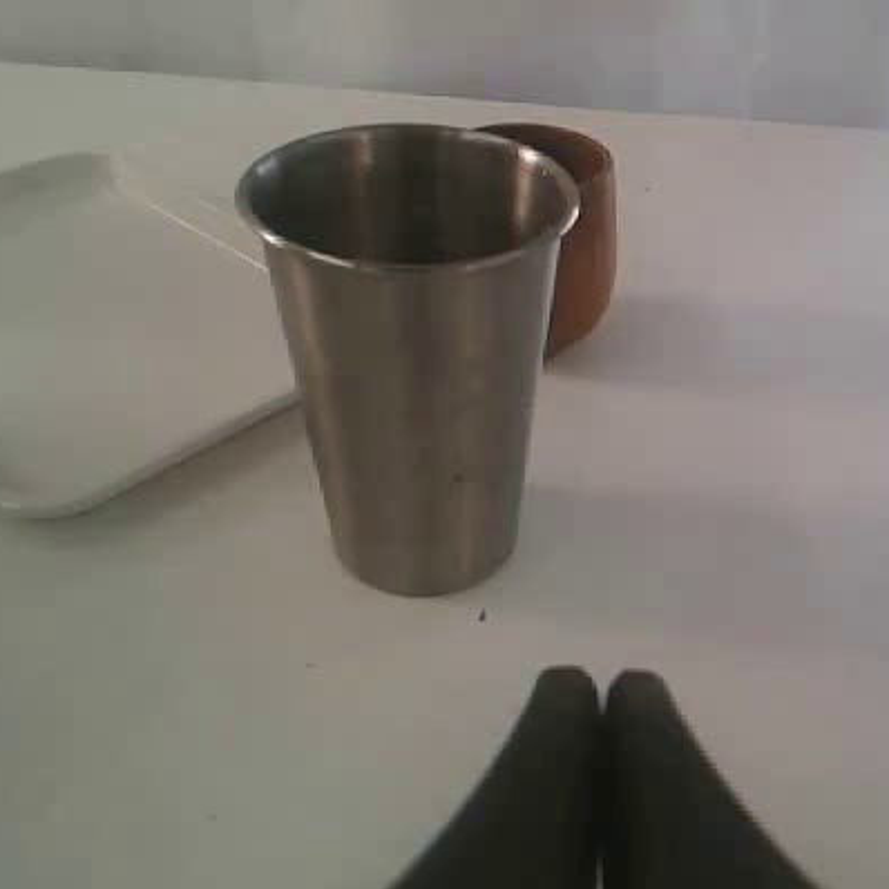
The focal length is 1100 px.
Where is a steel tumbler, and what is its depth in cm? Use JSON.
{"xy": [414, 356], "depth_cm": 27.5}
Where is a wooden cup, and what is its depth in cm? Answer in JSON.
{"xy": [590, 251], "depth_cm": 43.7}
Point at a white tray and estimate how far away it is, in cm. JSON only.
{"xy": [32, 313], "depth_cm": 47.1}
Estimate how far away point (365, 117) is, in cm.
68.9
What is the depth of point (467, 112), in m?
0.708
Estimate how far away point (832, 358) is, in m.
0.479
